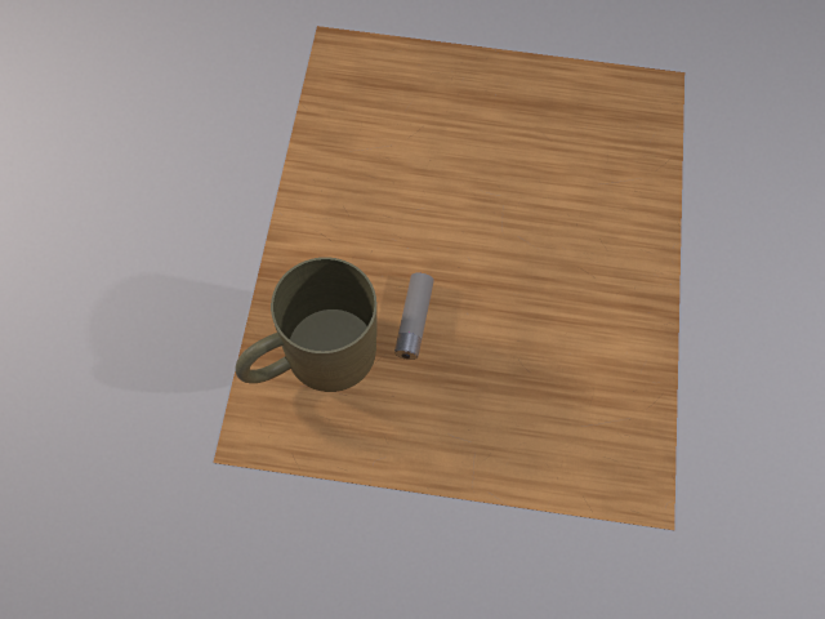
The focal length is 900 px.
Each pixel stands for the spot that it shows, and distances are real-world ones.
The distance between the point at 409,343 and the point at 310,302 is 8.0 centimeters.
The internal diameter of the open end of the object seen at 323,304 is 6.8 centimeters.
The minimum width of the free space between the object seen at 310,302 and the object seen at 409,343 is 1.4 centimeters.
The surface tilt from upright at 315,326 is 90°.
